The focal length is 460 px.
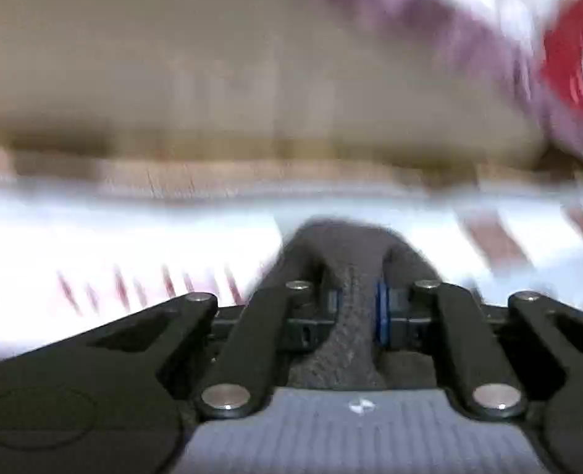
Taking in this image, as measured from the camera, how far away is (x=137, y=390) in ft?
0.230

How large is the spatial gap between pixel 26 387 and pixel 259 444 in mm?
42

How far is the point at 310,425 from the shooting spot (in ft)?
0.212

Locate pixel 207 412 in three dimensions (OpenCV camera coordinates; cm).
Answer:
(-1.4, 2.7, 6.8)

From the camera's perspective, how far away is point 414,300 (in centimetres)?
10.8

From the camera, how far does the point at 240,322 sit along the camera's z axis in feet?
0.306

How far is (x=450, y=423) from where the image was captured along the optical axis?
63 millimetres

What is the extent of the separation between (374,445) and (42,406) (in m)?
0.052

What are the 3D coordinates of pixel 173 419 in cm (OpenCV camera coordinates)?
(-1.8, 2.8, 6.5)

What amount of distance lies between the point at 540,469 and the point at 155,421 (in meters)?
0.054

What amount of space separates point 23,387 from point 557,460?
83 millimetres

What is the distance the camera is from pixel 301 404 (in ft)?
0.228

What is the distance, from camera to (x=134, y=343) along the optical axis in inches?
3.48

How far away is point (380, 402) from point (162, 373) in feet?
0.120

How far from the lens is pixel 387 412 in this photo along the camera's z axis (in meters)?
0.066

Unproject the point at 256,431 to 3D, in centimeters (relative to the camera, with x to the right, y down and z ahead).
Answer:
(-0.6, 2.9, 6.4)

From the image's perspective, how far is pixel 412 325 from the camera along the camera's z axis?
0.334 feet
